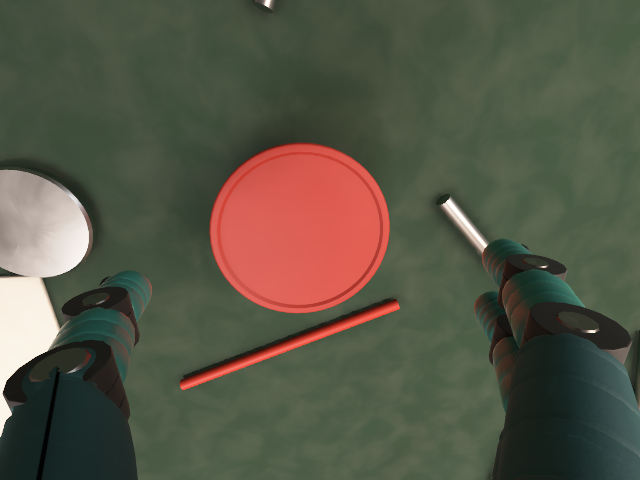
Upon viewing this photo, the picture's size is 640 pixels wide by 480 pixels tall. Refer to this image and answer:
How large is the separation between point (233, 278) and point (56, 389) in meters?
0.155

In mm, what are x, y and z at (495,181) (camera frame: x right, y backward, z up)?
(179, -317, 60)

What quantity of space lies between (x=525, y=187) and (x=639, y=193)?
14.0 centimetres

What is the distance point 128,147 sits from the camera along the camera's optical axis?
0.868 feet

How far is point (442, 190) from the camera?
0.314 m

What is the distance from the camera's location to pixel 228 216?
20.5 centimetres

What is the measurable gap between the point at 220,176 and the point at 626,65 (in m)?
0.393

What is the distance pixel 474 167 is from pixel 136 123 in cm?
31.2

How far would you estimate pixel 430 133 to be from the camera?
0.292m

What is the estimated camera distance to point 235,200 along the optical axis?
20.1 cm

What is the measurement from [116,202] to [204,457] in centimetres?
34.4

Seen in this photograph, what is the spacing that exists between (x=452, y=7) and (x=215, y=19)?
7.57 inches

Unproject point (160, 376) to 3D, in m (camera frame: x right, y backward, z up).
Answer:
(-0.181, -0.352, -0.155)

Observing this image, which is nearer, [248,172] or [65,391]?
[65,391]

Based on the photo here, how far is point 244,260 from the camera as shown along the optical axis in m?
0.217

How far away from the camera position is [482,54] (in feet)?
0.895

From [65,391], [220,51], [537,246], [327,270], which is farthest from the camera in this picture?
[537,246]

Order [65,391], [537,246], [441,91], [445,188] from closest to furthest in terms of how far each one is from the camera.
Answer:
[65,391] → [441,91] → [445,188] → [537,246]

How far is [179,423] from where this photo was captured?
380 millimetres

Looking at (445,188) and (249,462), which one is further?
(249,462)

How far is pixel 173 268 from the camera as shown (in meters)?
0.308

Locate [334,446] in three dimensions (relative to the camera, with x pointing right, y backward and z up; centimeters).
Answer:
(2.0, -42.9, -28.5)

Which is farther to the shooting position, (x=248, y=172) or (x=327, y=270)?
(x=327, y=270)
